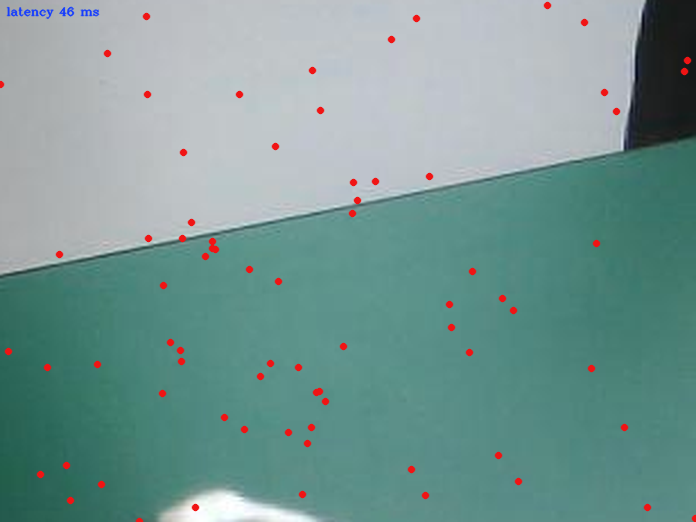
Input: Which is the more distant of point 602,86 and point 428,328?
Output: Point 602,86
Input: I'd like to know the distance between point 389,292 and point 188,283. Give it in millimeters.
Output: 118 mm
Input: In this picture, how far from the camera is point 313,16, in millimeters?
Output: 1932 mm
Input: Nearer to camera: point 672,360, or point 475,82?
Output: Point 672,360
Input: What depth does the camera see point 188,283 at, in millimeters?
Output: 656 mm
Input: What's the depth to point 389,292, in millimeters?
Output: 654 mm
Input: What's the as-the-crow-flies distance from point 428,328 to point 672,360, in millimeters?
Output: 128 mm
